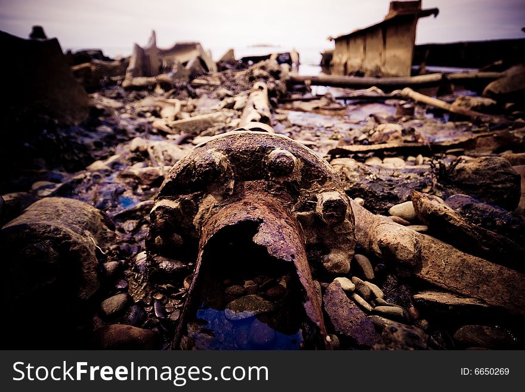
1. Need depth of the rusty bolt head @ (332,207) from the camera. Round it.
0.40 meters
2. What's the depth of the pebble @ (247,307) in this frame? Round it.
0.37 meters
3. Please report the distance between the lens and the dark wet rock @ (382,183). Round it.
0.64 meters
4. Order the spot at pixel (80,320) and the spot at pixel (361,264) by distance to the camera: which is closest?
the spot at pixel (80,320)
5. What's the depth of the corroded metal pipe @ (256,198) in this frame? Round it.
0.41 meters
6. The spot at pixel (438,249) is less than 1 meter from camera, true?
yes
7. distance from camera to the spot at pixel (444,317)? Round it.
0.38 meters
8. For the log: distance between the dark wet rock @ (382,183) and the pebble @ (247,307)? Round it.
0.43 meters
